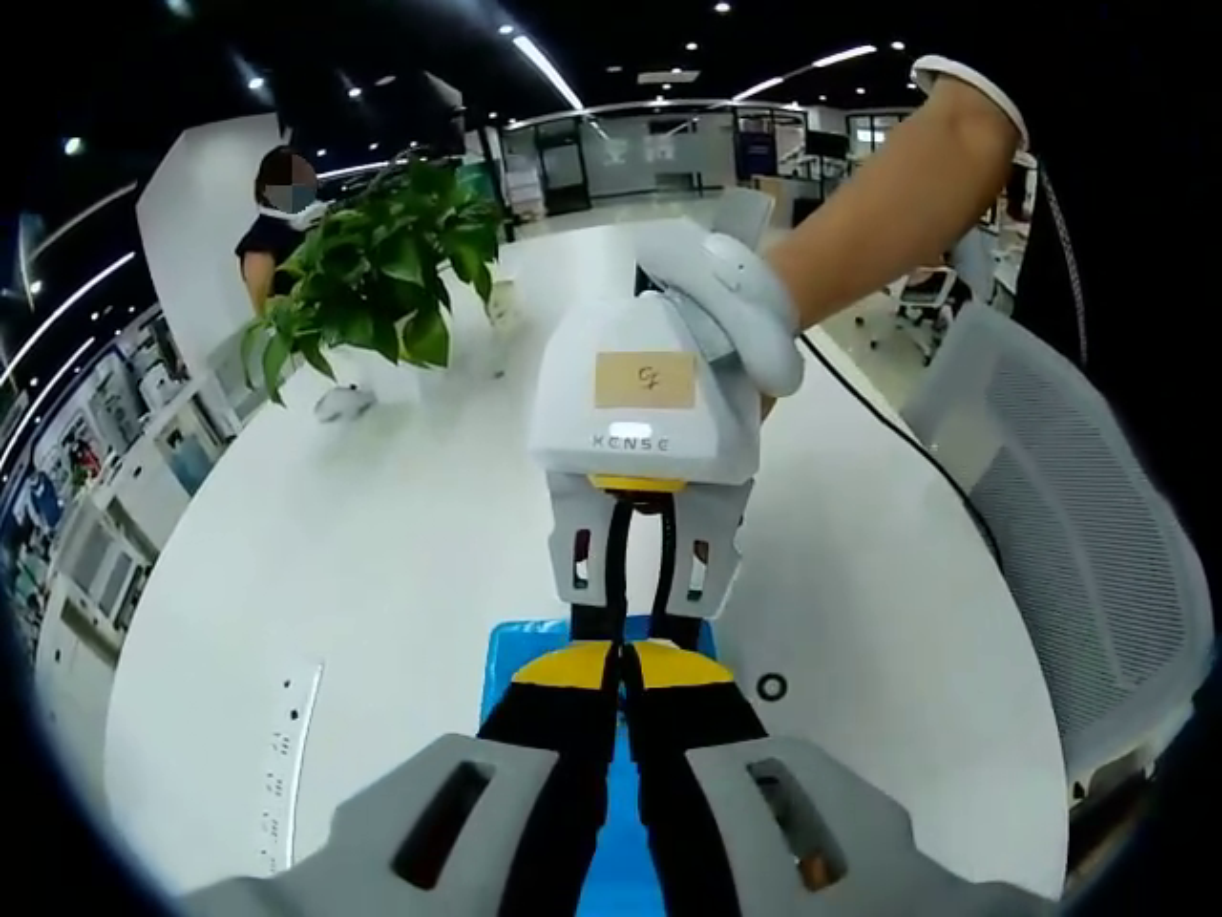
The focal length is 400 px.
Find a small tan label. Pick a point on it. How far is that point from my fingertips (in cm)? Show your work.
Where the fingertips would meet: at (630, 648), depth: about 11.6 cm
Small tan label: at (631, 381), depth: about 9.9 cm
Forward = object depth - fingertip depth = 9.9 - 11.6 = -1.7 cm
Right of the fingertips: about -0.1 cm
Down from the fingertips: about -7.8 cm
Straight-line distance = sqrt(forward^2 + right^2 + down^2) = sqrt((-1.7)^2 + (-0.1)^2 + (-7.8)^2) = 8.0 cm
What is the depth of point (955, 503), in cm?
27.4
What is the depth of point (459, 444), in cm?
43.5
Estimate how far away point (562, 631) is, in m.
0.208
